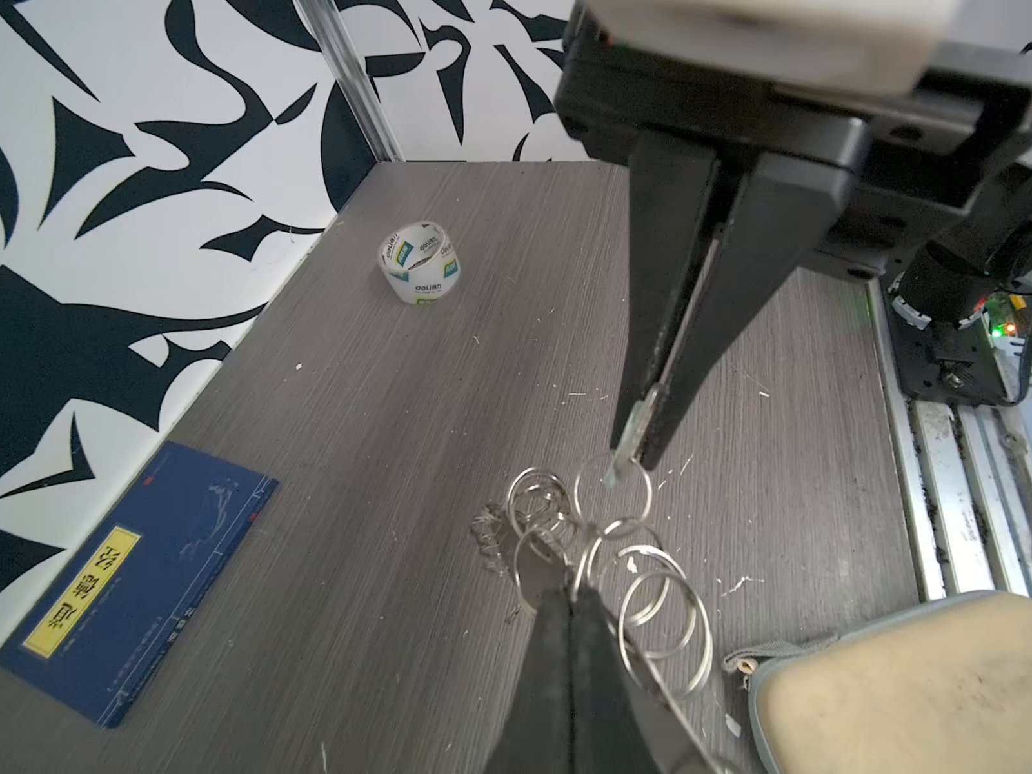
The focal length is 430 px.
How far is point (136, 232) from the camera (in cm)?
46.2
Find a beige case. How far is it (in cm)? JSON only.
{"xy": [961, 686], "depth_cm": 22.8}
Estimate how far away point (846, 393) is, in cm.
37.9
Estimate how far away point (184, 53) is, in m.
0.487
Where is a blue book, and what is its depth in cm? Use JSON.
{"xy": [88, 646], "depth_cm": 34.4}
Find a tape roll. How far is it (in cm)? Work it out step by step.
Pixel: (419, 264)
Edge pixels: (389, 282), (450, 244)
Apparent span = √((450 − 389)² + (282 − 244)²) = 72 px
Real span ≈ 8.1 cm
Depth = focal length × real span / apparent span = 430 × 8.1 / 72 = 48.4 cm
